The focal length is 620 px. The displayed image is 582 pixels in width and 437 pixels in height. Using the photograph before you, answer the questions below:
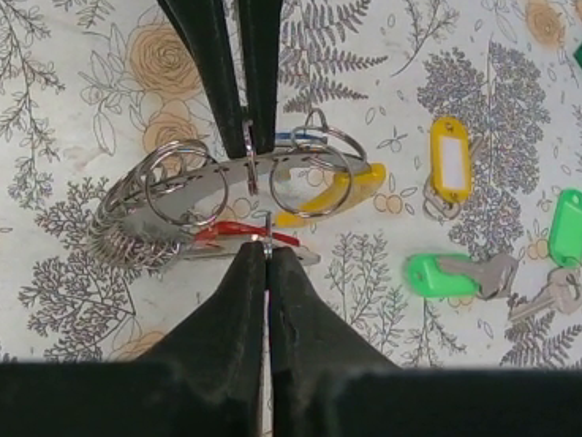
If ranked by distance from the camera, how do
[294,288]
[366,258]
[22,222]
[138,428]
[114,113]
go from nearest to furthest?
1. [138,428]
2. [294,288]
3. [22,222]
4. [114,113]
5. [366,258]

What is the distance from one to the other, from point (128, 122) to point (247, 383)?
0.223 meters

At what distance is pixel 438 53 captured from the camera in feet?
1.136

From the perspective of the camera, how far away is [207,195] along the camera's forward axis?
16.9 cm

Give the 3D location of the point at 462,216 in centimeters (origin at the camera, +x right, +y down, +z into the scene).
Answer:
(9.1, -0.2, 33.4)

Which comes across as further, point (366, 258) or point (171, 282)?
point (366, 258)

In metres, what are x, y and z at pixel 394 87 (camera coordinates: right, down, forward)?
(0.055, -0.070, 0.332)

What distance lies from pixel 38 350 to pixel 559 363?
26.5 centimetres

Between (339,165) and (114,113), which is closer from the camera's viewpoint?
(339,165)

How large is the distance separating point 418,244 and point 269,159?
17.7 centimetres

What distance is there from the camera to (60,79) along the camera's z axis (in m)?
0.270

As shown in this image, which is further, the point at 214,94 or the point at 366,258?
the point at 366,258

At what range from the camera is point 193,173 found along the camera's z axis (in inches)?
6.50

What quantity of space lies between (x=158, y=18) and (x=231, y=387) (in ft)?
0.839

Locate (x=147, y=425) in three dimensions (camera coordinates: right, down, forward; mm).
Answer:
(-8, 11, 33)

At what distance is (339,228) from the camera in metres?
0.307

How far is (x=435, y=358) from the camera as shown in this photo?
0.315 m

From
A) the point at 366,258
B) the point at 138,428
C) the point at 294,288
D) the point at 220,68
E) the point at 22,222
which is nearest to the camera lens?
the point at 138,428

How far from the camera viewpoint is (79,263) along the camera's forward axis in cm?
26.1

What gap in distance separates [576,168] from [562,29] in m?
0.090

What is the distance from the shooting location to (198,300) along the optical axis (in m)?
0.277

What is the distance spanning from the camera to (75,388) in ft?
0.111

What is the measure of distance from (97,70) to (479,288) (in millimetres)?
219
